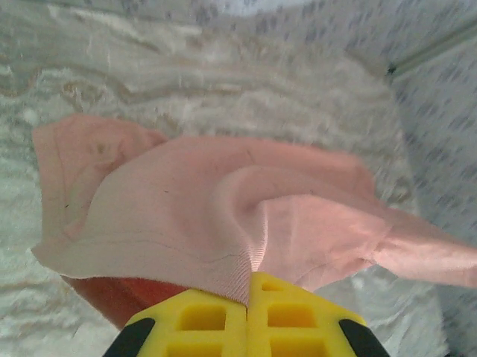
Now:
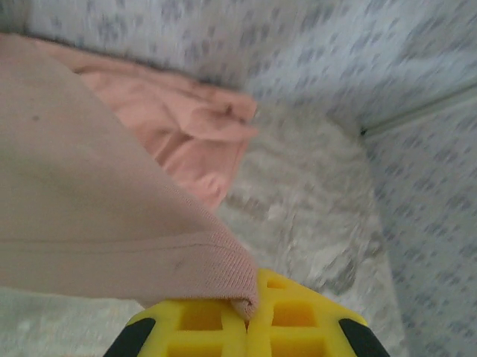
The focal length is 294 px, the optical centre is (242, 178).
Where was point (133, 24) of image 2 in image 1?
out of view
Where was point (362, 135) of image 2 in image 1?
[391, 73]
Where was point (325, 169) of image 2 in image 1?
[343, 110]
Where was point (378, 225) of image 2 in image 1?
[406, 170]
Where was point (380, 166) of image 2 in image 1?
[412, 106]
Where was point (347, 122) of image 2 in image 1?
[372, 57]
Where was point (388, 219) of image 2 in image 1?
[420, 164]
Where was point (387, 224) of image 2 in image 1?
[419, 170]
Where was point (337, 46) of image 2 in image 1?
out of view
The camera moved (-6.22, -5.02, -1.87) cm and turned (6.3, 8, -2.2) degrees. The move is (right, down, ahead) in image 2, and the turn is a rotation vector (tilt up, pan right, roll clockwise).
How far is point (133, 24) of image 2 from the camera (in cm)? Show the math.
In image 1: out of view, so can't triangulate
Estimated depth ≈ 35.9 cm
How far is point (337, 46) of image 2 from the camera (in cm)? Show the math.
In image 1: out of view, so can't triangulate
Estimated depth ≈ 45.9 cm
